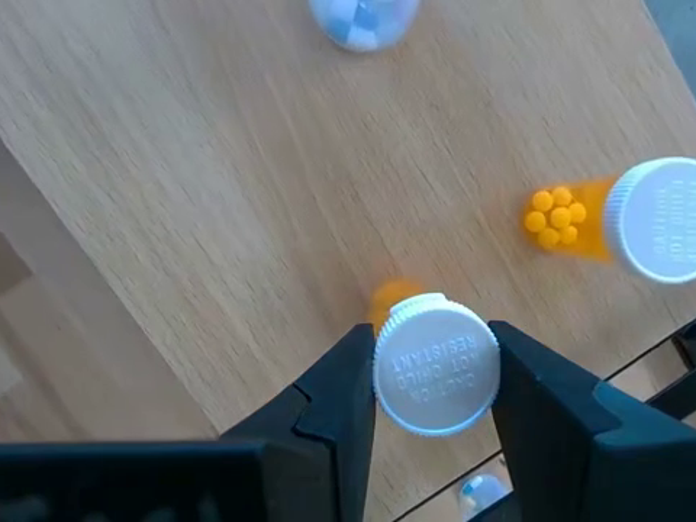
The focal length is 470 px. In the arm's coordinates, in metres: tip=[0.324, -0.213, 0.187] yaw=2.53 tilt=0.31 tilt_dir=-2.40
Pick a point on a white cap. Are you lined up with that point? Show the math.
White cap: at (669, 202)
Where the gripper would land: (436, 341)
Offset right in the image: about 0.046 m
Offset up in the image: about 0.032 m
Image right, in the arm's axes = (cos(yaw), sin(yaw)) = (cos(2.53), sin(2.53)) = (-0.819, 0.574)
Image up, in the arm's axes = (-sin(yaw), cos(yaw)) = (-0.574, -0.819)
Move = offset right * image right + offset up * image up = 0.046 * (-0.819, 0.574) + 0.032 * (-0.574, -0.819) = (-0.056, 0.000) m
New position = tip + move = (0.324, -0.213) + (-0.056, 0.000) = (0.268, -0.213) m
Distance to move = sqrt((-0.056)^2 + 0.000^2) = 0.056 m
Lined up (within 0.02 m)? 0.056 >= 0.02, so no
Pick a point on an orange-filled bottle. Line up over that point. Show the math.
Orange-filled bottle: at (644, 218)
Where the gripper would land: (436, 341)
Offset right in the image: about 0.041 m
Offset up in the image: about 0.029 m
Image right, in the arm's axes = (cos(yaw), sin(yaw)) = (cos(2.53), sin(2.53)) = (-0.819, 0.574)
Image up, in the arm's axes = (-sin(yaw), cos(yaw)) = (-0.574, -0.819)
Move = offset right * image right + offset up * image up = 0.041 * (-0.819, 0.574) + 0.029 * (-0.574, -0.819) = (-0.050, 0.000) m
New position = tip + move = (0.324, -0.213) + (-0.050, 0.000) = (0.274, -0.213) m
Distance to move = sqrt((-0.050)^2 + 0.000^2) = 0.050 m
Lined up already (within 0.02 m)? 0.050 >= 0.02, so no
